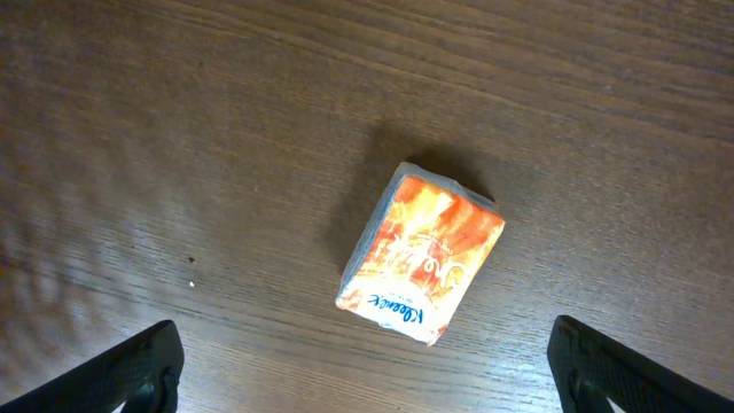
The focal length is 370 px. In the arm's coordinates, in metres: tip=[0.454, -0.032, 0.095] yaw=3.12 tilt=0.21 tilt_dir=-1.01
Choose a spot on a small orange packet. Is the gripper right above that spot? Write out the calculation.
Small orange packet: pixel (431, 233)
Going straight down, the gripper lands at: (386, 236)
Offset right in the image ≈ 0.020 m
Offset up in the image ≈ 0.002 m
Image right, in the arm's axes = (cos(yaw), sin(yaw)) = (cos(3.12), sin(3.12)) = (-1.000, 0.022)
Image up, in the arm's axes = (-sin(yaw), cos(yaw)) = (-0.022, -1.000)
Move = offset right · image right + offset up · image up = 0.020 · (-1.000, 0.022) + 0.002 · (-0.022, -1.000) = (-0.020, -0.002) m
Goal = tip + move = (0.454, -0.032) + (-0.020, -0.002) = (0.434, -0.034) m
Length of the move = √((-0.020)² + (-0.002)²) = 0.02010 m
Lined up (within 0.02 m)? 0.02010 ≥ 0.02, so no
